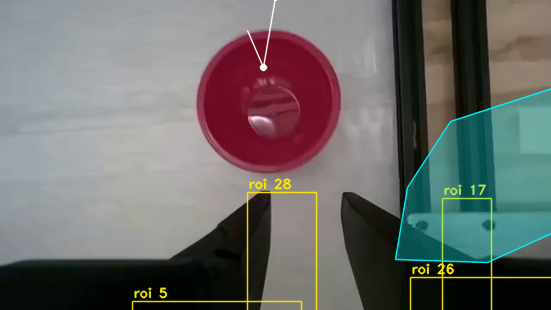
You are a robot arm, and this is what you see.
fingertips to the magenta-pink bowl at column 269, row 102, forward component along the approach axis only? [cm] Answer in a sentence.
The magenta-pink bowl at column 269, row 102 is 19 cm ahead.
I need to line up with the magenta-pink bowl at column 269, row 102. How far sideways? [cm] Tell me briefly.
Estimate: 2 cm to the left.
